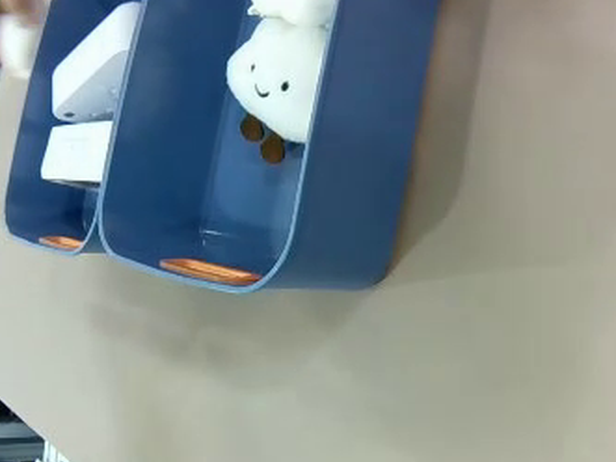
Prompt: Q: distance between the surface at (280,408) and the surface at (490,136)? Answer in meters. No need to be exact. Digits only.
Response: 0.23

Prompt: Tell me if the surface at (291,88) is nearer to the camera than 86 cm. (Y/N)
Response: Y.

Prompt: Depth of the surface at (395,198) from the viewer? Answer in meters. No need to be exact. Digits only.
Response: 0.39

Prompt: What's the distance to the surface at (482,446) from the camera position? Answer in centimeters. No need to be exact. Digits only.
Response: 34

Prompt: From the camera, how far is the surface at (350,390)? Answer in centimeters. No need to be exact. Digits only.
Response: 41

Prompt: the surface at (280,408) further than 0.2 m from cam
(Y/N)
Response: Y.

